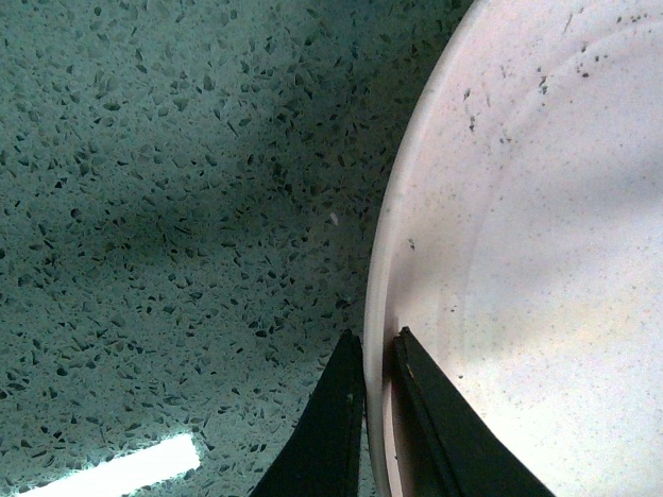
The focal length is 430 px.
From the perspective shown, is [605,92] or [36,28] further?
[605,92]

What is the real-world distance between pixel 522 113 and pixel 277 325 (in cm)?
8.3

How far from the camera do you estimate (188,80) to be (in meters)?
0.099

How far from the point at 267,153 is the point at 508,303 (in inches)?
2.95

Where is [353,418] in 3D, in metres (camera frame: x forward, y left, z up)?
(0.071, -0.004, -0.029)

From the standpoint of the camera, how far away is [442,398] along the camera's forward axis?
7.4 cm

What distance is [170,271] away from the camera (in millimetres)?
103

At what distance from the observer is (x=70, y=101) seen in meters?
0.095

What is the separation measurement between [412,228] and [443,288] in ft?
0.061

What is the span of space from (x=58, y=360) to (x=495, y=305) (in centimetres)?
11.1

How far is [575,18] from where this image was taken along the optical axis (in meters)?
0.105

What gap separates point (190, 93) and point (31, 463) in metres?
0.097

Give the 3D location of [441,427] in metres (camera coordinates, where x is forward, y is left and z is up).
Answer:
(0.068, -0.018, -0.029)

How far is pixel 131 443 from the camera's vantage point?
106 millimetres

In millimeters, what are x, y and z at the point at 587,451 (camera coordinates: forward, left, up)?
(125, -77, -61)

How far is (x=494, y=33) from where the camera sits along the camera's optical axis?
0.316 feet

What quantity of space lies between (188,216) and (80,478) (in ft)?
0.234

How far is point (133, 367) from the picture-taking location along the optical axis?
0.104m

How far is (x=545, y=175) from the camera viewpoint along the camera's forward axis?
0.368 ft
